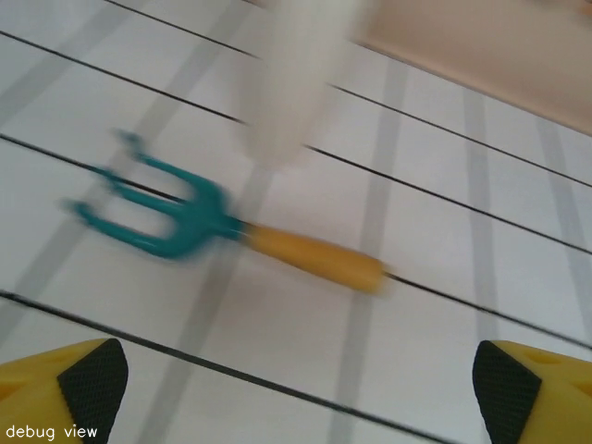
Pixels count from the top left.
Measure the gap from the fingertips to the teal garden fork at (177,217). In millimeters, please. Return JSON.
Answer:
{"answer_mm": 183}
